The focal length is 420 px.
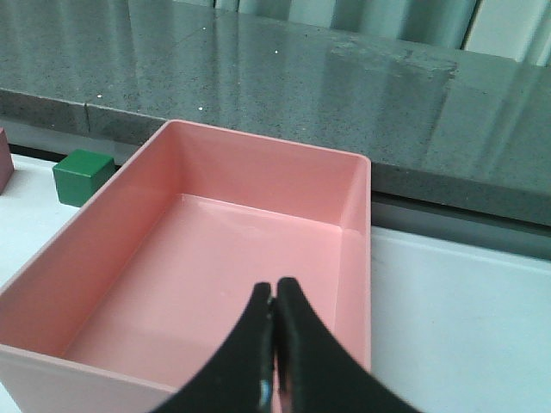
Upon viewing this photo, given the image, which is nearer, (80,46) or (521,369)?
(521,369)

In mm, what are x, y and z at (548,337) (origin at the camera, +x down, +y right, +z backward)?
(144, 282, -436)

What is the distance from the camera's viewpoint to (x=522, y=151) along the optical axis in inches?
22.54

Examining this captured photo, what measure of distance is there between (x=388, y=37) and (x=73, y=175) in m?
0.823

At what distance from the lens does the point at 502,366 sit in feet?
1.313

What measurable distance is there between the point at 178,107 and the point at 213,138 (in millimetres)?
87

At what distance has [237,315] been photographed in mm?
401

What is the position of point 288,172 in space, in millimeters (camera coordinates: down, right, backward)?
(-29, 19, -503)

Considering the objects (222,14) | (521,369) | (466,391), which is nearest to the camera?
(466,391)

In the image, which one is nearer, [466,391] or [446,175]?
[466,391]

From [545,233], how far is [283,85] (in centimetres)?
41.2

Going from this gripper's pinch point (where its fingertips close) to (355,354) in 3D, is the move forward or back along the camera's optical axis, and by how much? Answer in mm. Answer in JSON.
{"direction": "forward", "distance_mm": 182}

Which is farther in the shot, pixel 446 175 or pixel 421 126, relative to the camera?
pixel 421 126

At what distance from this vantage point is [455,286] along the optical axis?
0.481 m

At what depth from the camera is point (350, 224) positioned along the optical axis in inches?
18.75

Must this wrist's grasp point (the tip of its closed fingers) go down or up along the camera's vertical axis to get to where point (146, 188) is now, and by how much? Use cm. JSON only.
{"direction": "up", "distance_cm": 4.1}

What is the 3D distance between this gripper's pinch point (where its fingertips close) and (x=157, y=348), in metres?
0.284

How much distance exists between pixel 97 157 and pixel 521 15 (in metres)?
0.945

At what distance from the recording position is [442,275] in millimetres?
491

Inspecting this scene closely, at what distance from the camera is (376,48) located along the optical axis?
36.47 inches

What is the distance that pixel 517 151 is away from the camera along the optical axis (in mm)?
571

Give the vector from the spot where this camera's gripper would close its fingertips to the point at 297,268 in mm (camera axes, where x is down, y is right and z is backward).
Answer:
(46, 24, -348)

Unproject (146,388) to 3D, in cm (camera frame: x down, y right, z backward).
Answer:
(10.6, -6.9, -23.6)

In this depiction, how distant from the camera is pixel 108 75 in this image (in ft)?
1.979

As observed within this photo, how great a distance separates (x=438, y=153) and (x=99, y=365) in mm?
439

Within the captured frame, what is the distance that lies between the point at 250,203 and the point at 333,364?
18.41 inches

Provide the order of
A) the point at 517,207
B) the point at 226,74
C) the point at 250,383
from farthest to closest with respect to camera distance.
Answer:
the point at 226,74 > the point at 517,207 > the point at 250,383
